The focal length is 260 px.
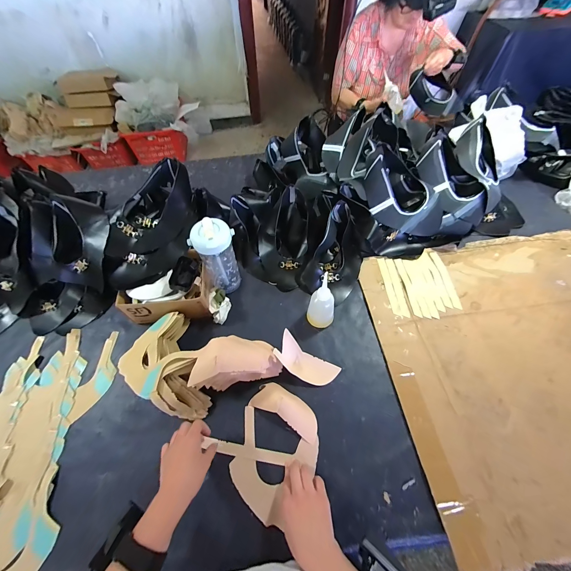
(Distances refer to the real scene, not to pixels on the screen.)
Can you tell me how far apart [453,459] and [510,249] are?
0.602m

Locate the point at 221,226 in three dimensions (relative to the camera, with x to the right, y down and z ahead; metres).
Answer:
(-0.144, -0.132, 0.570)

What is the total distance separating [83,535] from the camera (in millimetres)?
460

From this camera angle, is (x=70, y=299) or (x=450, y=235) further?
(x=450, y=235)

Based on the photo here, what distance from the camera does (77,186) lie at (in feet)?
3.214

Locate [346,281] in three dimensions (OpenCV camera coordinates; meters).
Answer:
(0.168, -0.012, 0.709)

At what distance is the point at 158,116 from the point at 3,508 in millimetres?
2380

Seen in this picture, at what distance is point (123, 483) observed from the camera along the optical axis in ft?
1.649

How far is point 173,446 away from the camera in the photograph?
435mm

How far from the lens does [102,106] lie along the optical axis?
6.430ft

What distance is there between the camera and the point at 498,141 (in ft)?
2.826

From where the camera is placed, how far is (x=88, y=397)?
579mm

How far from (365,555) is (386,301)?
1.583 feet

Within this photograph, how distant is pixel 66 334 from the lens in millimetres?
654

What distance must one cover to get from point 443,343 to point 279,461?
44.3cm

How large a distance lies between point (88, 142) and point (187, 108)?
2.782ft

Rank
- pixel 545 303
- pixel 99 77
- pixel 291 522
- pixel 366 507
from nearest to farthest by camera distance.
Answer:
pixel 291 522, pixel 366 507, pixel 545 303, pixel 99 77

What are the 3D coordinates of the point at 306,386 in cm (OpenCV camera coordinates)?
(4.7, 22.4, 57.3)

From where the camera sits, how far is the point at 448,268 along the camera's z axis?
72.0 cm

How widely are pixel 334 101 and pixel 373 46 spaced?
9.05 inches

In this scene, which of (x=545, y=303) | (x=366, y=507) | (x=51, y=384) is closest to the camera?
(x=366, y=507)

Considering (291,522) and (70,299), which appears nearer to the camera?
(291,522)
